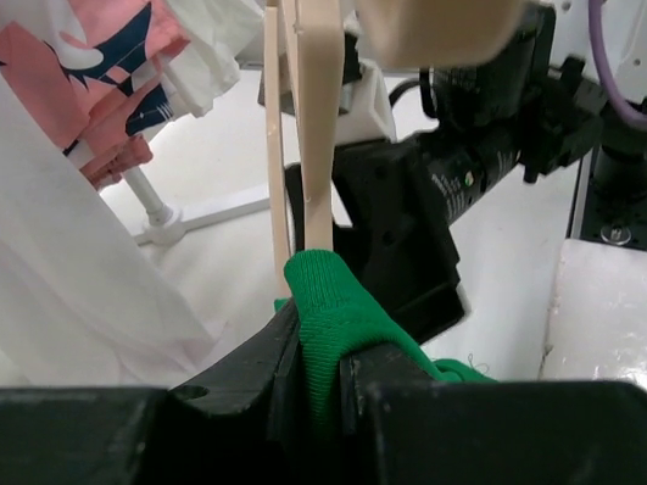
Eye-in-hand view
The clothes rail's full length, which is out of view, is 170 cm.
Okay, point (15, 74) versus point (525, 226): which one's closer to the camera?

point (15, 74)

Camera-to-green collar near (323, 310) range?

0.103 m

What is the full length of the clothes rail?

The clothes rail is 170 cm long.

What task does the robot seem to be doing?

Putting a garment on a hanger

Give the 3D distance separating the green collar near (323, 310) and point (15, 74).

0.332 m

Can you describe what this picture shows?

A gripper holds green ribbed fabric near a beige hanger-like object, with a black robot arm behind it and white and pink clothes hanging on the left.

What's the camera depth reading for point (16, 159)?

0.337 m

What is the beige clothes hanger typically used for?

Hanging up clothes

